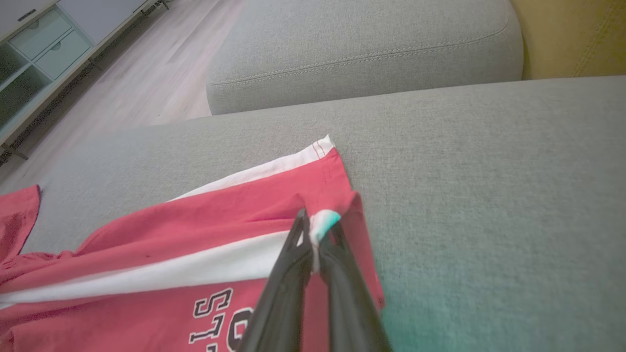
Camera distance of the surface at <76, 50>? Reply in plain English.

That's 1.661 m.

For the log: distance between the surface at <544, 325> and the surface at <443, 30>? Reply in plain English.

Best guess: 0.376 m.

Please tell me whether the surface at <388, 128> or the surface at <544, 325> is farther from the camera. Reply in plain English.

The surface at <388, 128>, by depth.

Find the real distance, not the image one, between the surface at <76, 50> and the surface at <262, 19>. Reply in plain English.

About 2.148 m.

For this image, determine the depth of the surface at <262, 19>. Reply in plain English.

The surface at <262, 19> sits about 0.472 m away.

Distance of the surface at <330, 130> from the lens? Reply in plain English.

Maybe 0.234 m.

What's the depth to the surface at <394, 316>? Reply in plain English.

Approximately 0.131 m.

